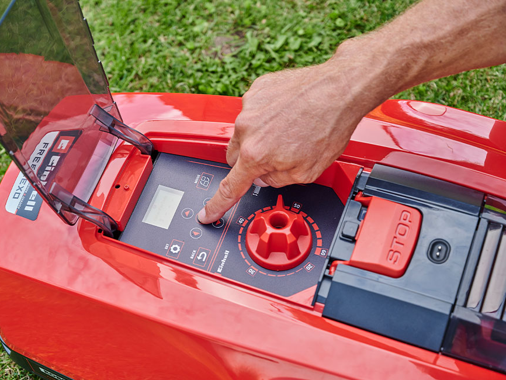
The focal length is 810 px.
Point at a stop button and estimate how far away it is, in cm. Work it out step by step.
Position in the image: (385, 237)
Endpoints: (377, 273), (394, 201)
Span in the image = √((394 − 377)² + (273 − 201)²) = 74 px
True span ≈ 6.7 cm
Distance from the camera = focal length × true span ÷ span in the image = 810 × 6.7 ÷ 74 = 73.3 cm
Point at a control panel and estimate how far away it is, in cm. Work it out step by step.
Position in the image: (242, 234)
Endpoints: (136, 205), (328, 247)
Span in the image = √((328 − 136)² + (247 − 205)²) = 197 px
True span ≈ 19.5 cm
Distance from the camera = focal length × true span ÷ span in the image = 810 × 19.5 ÷ 197 = 80.2 cm
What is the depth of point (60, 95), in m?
0.79
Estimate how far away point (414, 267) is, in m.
0.72
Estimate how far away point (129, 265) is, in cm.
77.3
